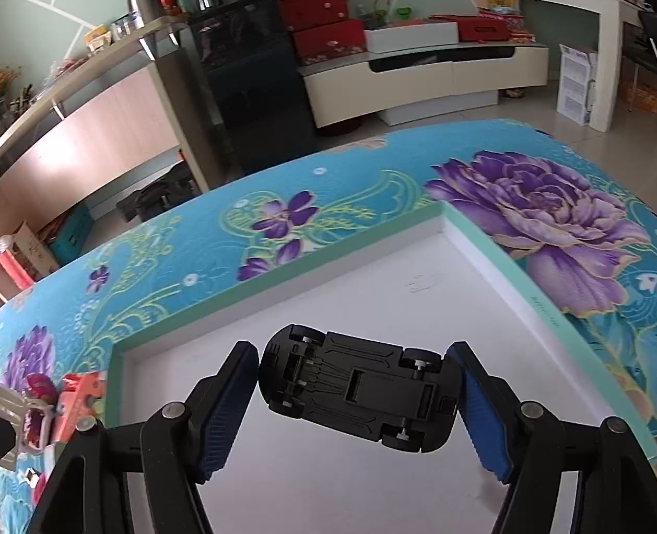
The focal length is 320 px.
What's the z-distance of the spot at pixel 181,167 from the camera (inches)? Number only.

47.3

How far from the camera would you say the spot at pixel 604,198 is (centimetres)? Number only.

22.1

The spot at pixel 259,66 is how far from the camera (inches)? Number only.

37.7

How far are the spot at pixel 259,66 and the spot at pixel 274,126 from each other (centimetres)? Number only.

25.0

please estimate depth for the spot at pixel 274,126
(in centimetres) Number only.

113.7

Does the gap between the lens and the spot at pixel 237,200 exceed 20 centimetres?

yep

